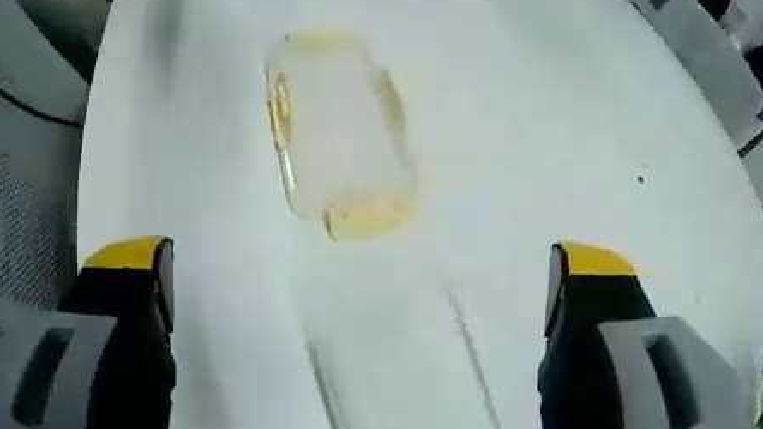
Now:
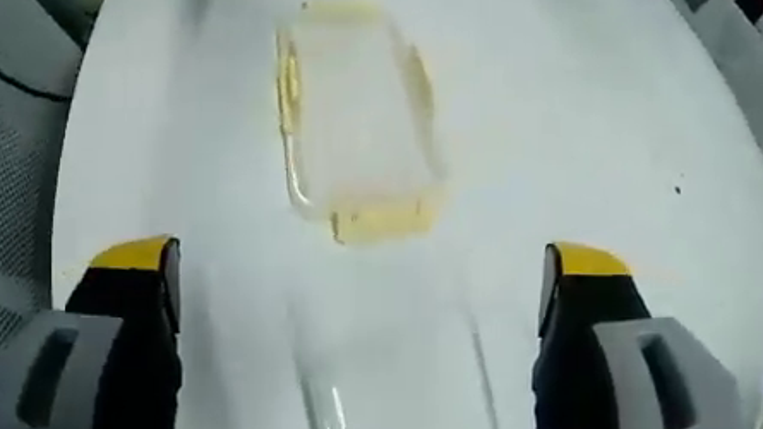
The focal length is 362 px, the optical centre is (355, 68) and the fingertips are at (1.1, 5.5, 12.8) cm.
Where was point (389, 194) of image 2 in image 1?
[373, 196]
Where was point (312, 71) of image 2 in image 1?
[299, 93]
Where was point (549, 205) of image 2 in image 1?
[520, 203]
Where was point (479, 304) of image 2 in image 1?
[462, 288]
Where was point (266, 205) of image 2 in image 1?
[266, 209]
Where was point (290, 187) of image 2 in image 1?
[287, 193]
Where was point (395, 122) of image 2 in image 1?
[373, 135]
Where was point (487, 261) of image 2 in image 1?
[466, 251]
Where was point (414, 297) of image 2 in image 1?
[402, 283]
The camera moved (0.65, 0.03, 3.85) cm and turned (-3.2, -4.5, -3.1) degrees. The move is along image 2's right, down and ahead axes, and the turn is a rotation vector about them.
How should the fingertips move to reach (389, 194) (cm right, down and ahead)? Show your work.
Same point in image 1: (373, 196)
Lens distortion: small
Corrected for the turn = (373, 196) rotated by (3.2, 4.5, 3.1) degrees = (395, 176)
Shift in y = 176 - 194 = -18 px
Pixels from centre = 176 - 68 = 108 px
Depth = (focal length * move down - pixels from centre * move ahead) / shift = (362 * 0.03 - 108 * 3.85) / (-18) = (10.86 - 415.8) / (-18) = -404.94 / (-18) = 22.5 cm
Right of the camera: about 2.3 cm
Down from the camera: about 8.2 cm
Offset = (right, down, depth) - fingertips = (2.3, 8.2, 22.5) - (1.1, 5.5, 12.8) = (1.2, 2.7, 9.7) cm
If I closed now, would that point be between the fingertips? no
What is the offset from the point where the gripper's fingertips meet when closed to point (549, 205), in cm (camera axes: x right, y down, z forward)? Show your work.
Same point in image 1: (520, 203)
Lens distortion: too large to triangulate
Estimated depth: about 24.8 cm
Right of the camera: about 15.7 cm
Down from the camera: about 11.0 cm
Offset = (right, down, depth) - fingertips = (15.7, 11.0, 24.8) - (1.1, 5.5, 12.8) = (14.6, 5.5, 12.0) cm
If I closed now, would that point be between the fingertips? no
